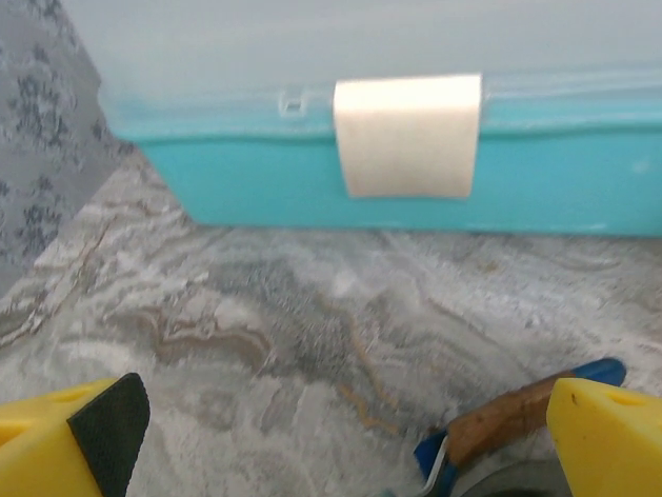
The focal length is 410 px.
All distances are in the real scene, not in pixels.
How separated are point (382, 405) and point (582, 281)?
0.101 m

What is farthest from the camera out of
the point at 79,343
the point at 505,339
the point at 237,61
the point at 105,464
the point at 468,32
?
the point at 79,343

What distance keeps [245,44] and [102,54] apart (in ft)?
0.190

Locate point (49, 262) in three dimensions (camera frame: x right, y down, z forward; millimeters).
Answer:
(-161, 8, 237)

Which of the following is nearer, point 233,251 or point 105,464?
point 105,464

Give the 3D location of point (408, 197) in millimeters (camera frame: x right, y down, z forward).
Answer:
(33, -22, 175)

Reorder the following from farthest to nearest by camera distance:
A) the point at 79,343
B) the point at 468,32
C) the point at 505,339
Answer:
the point at 79,343, the point at 505,339, the point at 468,32

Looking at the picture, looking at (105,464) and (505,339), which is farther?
(505,339)

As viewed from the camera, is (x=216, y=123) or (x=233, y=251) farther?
(x=233, y=251)

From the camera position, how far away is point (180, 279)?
212mm

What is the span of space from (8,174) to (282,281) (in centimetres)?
19.6

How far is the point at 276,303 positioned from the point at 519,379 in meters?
0.106

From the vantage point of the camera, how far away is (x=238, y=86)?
0.475 ft

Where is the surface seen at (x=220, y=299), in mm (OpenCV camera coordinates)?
(-53, 25, 199)

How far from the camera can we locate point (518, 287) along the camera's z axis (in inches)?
6.95

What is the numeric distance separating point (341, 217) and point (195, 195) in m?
0.071

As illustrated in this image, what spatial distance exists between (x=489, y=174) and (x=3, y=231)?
11.00 inches

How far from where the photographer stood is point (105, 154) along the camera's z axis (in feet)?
1.030

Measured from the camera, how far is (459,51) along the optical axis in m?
0.123

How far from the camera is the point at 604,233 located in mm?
175

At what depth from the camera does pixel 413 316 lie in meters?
0.176

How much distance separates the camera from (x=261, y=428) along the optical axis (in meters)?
0.157

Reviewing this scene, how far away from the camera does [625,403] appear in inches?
2.95
